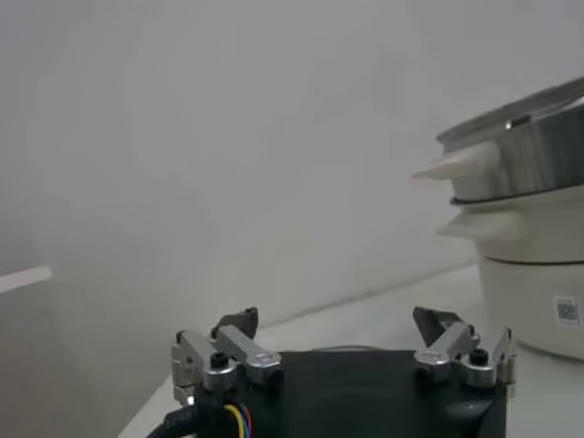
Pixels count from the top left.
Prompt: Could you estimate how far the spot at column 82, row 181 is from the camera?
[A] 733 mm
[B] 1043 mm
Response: A

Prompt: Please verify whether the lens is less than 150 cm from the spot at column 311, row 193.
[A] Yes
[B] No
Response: A

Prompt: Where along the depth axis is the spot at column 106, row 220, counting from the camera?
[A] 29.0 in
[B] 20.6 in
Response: A

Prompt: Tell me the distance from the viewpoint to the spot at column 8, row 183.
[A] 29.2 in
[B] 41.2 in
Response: A

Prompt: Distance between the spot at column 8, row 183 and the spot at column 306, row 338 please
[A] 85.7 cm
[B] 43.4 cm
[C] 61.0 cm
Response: C

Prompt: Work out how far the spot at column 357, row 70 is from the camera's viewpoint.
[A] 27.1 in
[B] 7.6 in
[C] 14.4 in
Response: A

